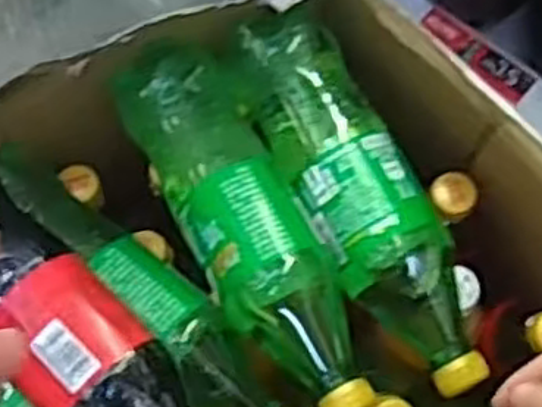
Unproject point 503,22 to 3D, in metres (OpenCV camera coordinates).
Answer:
(0.182, -0.142, 0.781)

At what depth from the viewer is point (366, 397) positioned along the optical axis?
532 mm

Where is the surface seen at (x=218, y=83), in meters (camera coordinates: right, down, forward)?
(-0.034, -0.077, 0.636)

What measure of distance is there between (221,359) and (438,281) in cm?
13.2

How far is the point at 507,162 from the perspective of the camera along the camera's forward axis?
58.7 cm

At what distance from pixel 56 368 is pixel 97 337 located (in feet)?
0.08

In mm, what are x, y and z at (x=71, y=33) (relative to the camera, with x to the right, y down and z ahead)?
(-187, -160, 925)

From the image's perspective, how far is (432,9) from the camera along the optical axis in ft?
2.51

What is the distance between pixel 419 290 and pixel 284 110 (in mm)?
136

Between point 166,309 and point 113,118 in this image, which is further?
point 113,118

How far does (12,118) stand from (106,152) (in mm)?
67

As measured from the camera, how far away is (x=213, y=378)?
54.4 cm

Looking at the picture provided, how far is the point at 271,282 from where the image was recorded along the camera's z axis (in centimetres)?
54.9

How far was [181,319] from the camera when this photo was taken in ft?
1.82

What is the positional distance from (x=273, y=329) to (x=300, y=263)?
40mm

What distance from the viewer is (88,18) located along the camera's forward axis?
926mm

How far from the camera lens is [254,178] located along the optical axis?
567 mm

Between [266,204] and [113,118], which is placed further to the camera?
[113,118]

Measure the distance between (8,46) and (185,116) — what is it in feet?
1.31

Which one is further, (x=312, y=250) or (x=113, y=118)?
(x=113, y=118)

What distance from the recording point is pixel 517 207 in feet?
2.04
